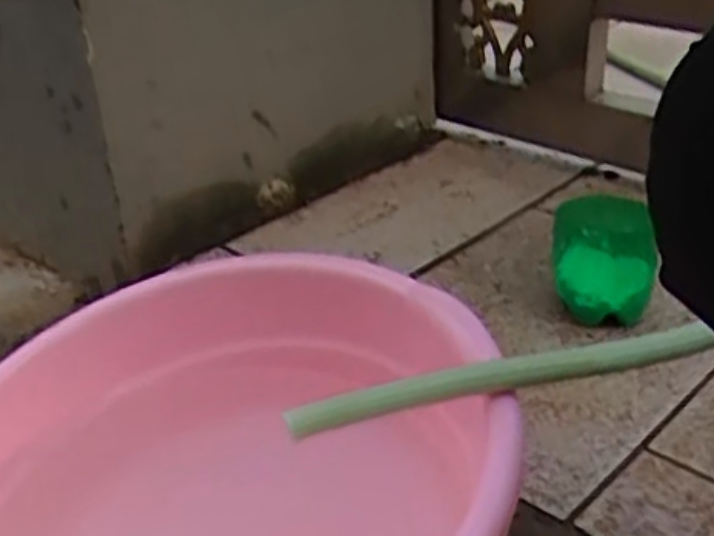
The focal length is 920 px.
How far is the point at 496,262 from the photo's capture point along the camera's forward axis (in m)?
1.023

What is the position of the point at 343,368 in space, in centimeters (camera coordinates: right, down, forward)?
(-1.1, 8.2, 74.4)

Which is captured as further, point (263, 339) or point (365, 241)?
point (365, 241)

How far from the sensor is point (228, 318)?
2.475ft

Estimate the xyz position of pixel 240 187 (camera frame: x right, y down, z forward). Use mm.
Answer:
(-140, -97, 1101)

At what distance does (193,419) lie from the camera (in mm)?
795

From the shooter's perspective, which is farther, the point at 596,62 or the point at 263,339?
the point at 596,62

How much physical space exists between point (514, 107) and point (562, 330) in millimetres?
486

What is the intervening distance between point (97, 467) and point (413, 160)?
0.678 m

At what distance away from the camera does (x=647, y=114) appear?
117.4cm

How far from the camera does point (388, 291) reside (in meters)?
0.667

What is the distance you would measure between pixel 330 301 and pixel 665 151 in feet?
1.215

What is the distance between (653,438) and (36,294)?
29.92 inches

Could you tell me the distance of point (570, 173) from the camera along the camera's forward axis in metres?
1.199

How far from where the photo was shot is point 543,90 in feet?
3.986

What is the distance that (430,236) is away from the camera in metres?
1.066

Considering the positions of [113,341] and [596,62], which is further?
[596,62]

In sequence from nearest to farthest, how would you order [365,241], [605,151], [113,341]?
[113,341]
[365,241]
[605,151]

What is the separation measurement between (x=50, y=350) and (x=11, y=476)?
0.101 meters

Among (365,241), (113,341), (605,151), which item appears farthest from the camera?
(605,151)

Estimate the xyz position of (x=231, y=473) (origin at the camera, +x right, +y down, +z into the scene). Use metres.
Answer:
(-0.112, 0.183, 0.816)

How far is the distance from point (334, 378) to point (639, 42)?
87.8cm

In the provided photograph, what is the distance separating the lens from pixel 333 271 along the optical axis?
697 millimetres
